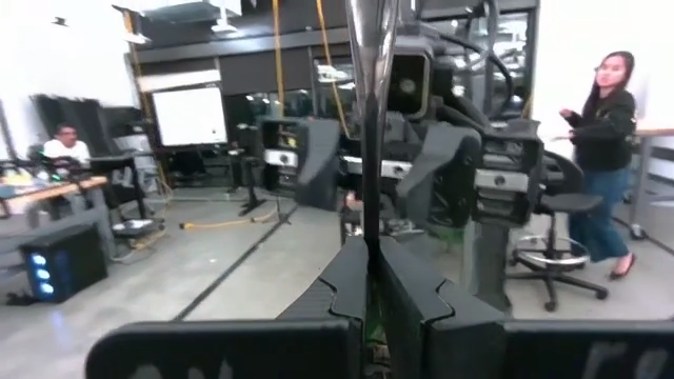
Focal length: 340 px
Range to point x=189, y=273 in feet? Leave out the unit. 9.3
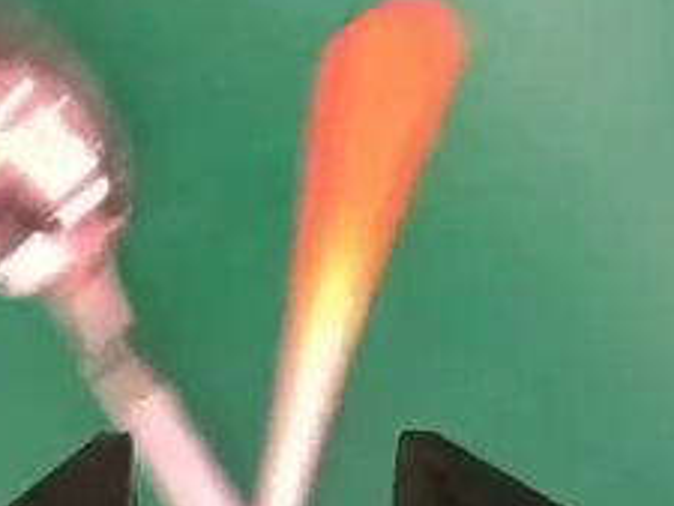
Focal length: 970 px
Range to point x=540, y=151 in feet? Leave out the unit. 0.6
